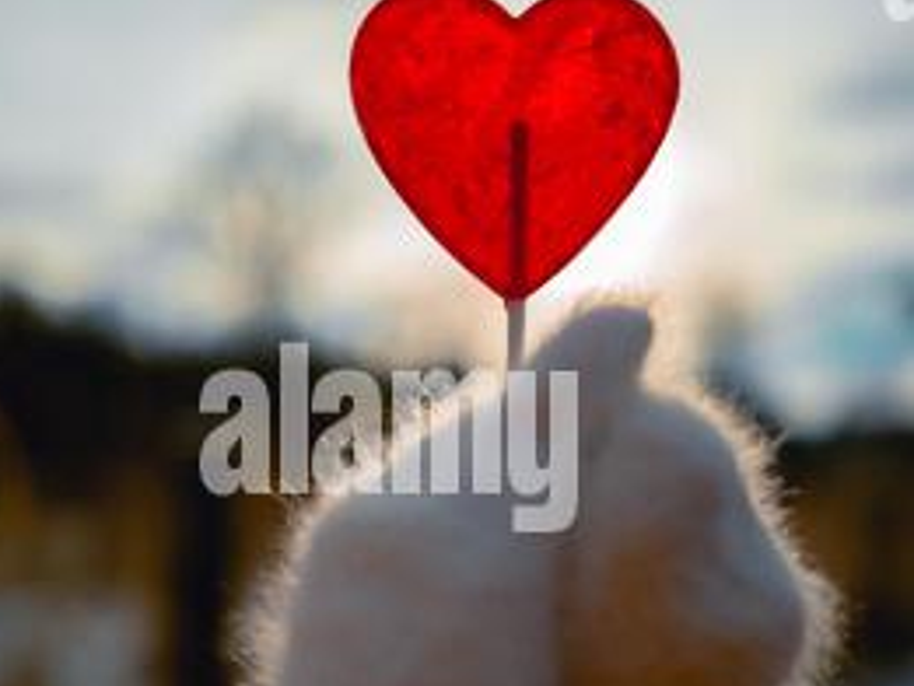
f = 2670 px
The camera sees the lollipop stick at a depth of 55 centimeters.
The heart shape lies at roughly 55 centimeters from the camera.
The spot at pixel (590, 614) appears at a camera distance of 51 centimeters.
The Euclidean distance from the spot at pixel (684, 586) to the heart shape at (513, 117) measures 11 centimeters.
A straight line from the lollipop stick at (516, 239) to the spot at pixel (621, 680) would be 10 centimeters long.
